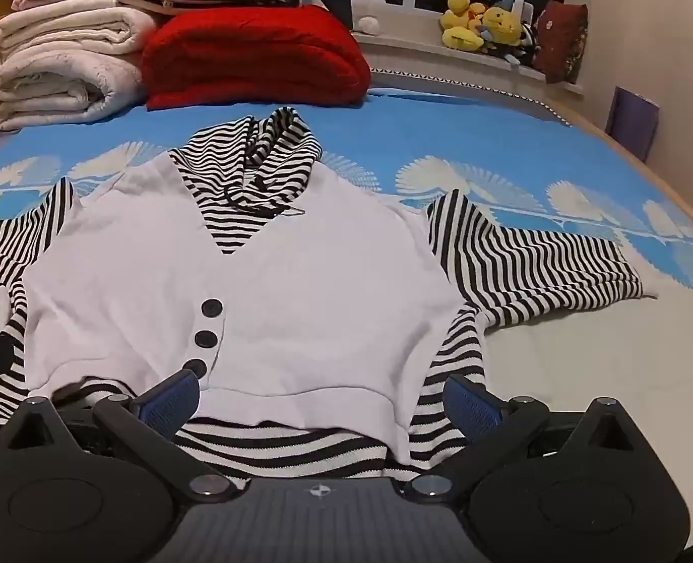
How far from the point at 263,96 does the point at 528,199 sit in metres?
0.657

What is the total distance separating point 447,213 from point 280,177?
9.55 inches

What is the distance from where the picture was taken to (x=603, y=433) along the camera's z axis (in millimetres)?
71

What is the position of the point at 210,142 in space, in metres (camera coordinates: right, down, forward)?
(-0.227, -0.238, 0.581)

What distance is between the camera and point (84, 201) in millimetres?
468

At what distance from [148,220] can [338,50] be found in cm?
61.6

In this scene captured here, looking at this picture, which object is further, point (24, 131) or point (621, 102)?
point (621, 102)

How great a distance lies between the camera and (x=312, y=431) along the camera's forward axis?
23.4 cm

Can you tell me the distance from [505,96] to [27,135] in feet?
5.354

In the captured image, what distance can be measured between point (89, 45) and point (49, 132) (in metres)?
0.259

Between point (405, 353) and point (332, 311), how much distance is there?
0.086 m

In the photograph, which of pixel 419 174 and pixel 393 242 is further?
pixel 419 174

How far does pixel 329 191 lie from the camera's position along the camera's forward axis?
1.679 feet

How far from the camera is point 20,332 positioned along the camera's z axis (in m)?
0.261

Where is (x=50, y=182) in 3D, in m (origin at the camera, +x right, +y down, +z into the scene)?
(-0.541, -0.187, 0.518)

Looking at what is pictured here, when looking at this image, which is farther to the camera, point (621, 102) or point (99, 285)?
point (621, 102)

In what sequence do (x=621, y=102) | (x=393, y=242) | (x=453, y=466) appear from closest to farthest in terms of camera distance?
(x=453, y=466) → (x=393, y=242) → (x=621, y=102)

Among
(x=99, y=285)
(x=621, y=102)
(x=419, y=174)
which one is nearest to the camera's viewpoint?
(x=99, y=285)

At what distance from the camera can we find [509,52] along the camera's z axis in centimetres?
126.4

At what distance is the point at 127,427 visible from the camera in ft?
0.226

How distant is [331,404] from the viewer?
237 mm

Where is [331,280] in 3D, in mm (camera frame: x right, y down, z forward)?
(-15, -1, 379)

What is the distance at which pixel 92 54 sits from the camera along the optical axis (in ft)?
2.228
